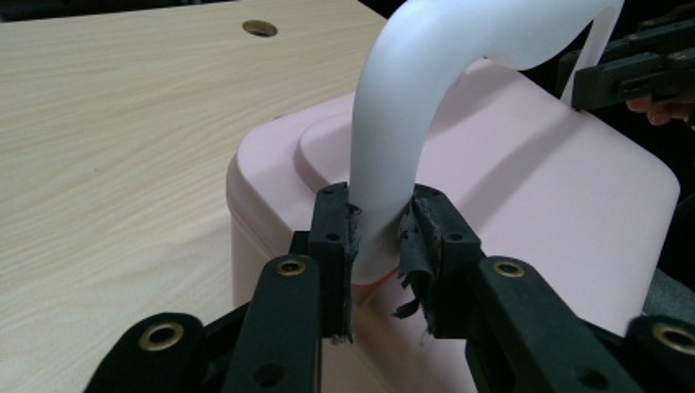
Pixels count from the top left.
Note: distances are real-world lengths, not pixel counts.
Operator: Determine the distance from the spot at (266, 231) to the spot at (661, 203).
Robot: 204 mm
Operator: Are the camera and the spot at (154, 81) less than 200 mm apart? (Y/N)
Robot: N
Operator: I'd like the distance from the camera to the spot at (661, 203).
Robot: 187 mm
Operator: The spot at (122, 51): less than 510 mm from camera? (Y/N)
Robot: Y
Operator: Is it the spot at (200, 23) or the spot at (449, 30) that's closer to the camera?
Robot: The spot at (449, 30)
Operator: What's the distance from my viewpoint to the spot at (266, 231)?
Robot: 127 mm
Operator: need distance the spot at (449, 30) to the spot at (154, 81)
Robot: 379 mm
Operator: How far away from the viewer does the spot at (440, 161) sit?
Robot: 173 mm
